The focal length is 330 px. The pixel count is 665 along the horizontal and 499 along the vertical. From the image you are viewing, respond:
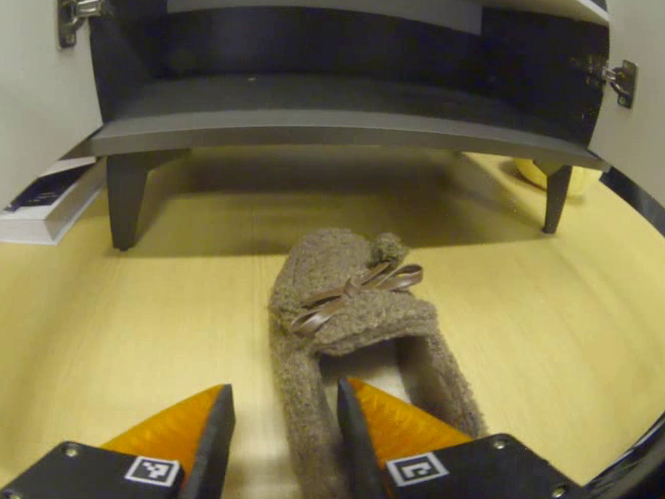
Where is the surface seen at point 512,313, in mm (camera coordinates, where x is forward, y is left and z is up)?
(264, -170, -69)

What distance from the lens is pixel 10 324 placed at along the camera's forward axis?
169 millimetres

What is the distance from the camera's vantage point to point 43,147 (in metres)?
0.11

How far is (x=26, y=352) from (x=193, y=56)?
0.45 meters

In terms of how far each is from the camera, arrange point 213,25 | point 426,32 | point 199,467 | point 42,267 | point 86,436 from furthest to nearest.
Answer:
point 426,32 → point 213,25 → point 42,267 → point 86,436 → point 199,467

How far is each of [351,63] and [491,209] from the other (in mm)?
309

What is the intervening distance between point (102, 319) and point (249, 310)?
122 millimetres

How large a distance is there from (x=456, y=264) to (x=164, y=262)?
279 millimetres

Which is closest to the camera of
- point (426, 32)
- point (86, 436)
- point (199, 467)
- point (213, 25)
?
point (199, 467)

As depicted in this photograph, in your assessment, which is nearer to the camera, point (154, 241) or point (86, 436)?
point (86, 436)

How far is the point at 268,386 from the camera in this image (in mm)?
194

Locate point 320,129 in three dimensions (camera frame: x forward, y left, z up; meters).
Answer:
(0.195, 0.005, 0.087)

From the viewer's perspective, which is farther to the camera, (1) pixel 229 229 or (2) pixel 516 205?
(2) pixel 516 205

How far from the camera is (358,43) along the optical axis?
1.263 ft

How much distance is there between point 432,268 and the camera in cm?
29.8

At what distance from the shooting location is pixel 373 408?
117mm

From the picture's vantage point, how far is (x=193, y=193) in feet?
1.16

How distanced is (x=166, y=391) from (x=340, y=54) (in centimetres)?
50.1

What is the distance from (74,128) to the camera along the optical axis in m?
0.14

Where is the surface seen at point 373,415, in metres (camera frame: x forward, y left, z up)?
(0.112, -0.019, -0.074)

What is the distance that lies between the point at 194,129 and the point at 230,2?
0.32m

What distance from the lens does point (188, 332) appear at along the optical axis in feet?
0.71

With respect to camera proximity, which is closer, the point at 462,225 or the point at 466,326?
the point at 466,326
